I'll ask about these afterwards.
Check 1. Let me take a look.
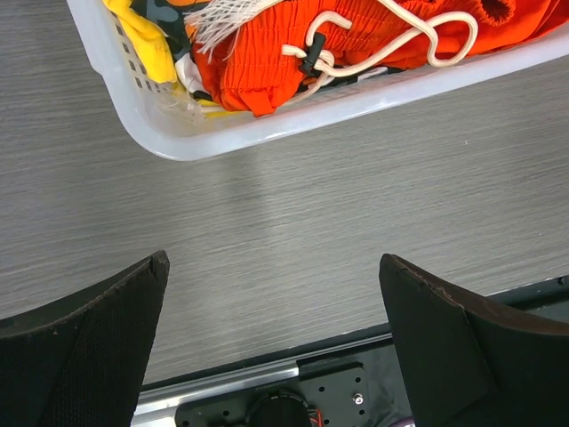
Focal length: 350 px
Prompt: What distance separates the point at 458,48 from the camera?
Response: The camera is 23.4 cm from the point at 458,48.

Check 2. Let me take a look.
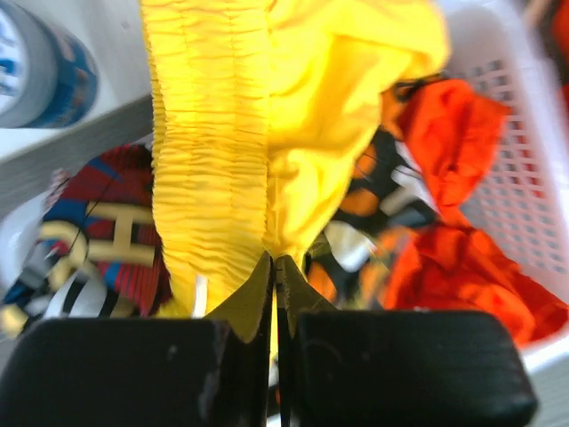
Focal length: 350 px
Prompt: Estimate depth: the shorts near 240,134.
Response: Around 14.6 cm.

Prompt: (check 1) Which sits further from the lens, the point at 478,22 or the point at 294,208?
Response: That would be the point at 294,208.

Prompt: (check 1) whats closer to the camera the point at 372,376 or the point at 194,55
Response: That would be the point at 194,55.

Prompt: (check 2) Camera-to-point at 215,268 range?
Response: 14.2 cm, roughly.

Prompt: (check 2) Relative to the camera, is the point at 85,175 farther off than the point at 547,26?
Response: nope

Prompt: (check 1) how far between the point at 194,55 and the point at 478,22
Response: That's roughly 18.5 cm.

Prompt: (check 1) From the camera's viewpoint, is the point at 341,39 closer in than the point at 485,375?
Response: nope

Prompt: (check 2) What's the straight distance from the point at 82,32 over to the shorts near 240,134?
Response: roughly 15.7 cm

